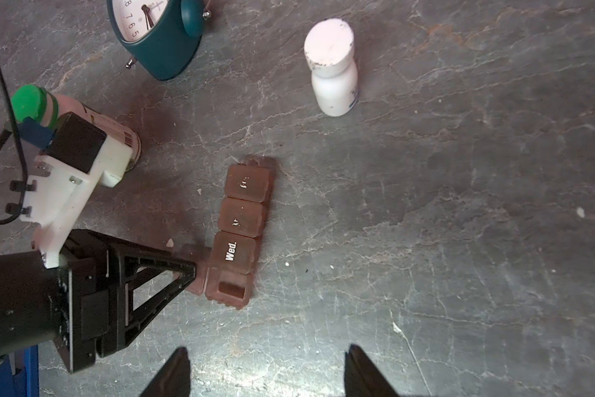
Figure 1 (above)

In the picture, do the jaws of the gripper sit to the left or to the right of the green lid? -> Right
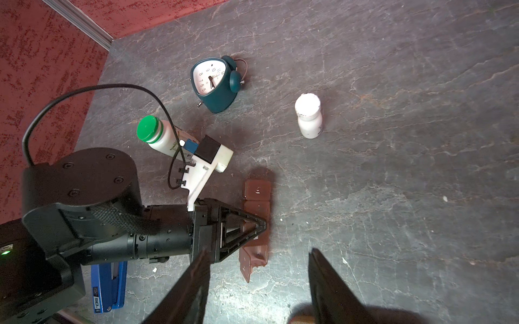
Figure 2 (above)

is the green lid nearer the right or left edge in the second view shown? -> Left
